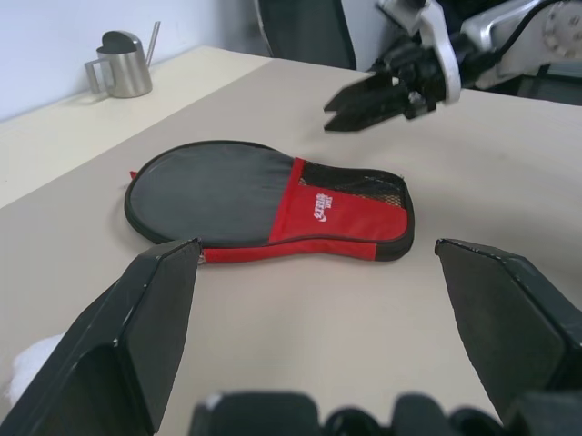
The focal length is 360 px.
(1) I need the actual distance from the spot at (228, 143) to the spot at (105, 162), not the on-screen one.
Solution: approximately 16.2 cm
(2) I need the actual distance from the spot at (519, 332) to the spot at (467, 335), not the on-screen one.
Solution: approximately 2.0 cm
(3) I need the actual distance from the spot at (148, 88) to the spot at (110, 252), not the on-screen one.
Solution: approximately 45.1 cm
